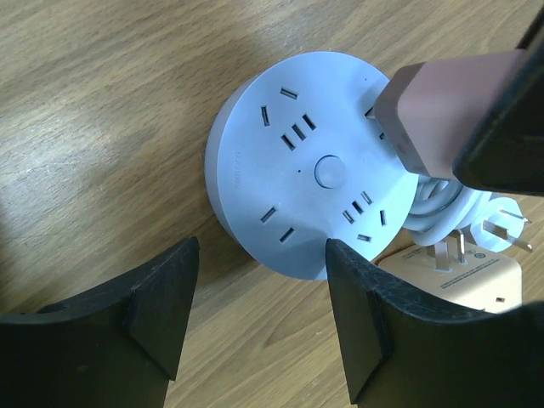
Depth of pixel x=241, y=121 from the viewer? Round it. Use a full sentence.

From where the picture was taken, pixel x=241, y=121 is about 0.13 metres away.

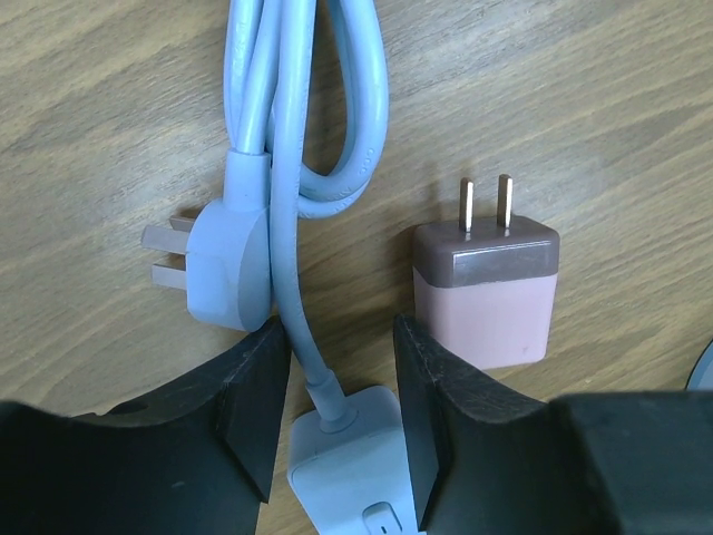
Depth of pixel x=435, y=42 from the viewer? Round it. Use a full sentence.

From where the picture was taken, pixel x=435, y=42 is about 0.13 metres away.

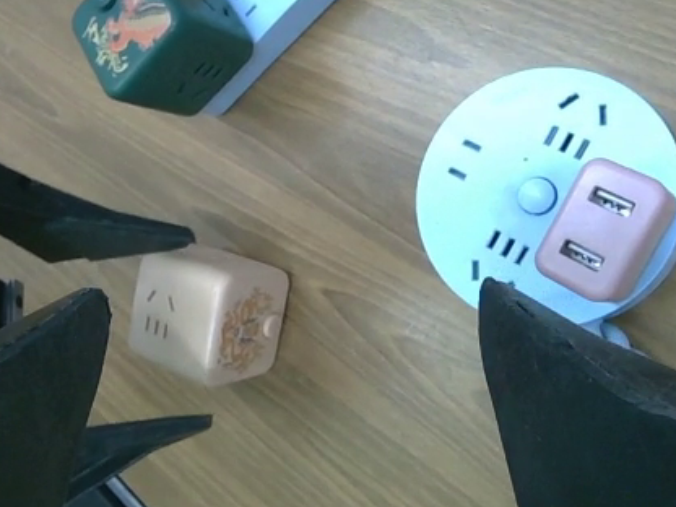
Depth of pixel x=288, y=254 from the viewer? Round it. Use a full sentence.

From where the picture was taken, pixel x=288, y=254 is about 0.34 metres away.

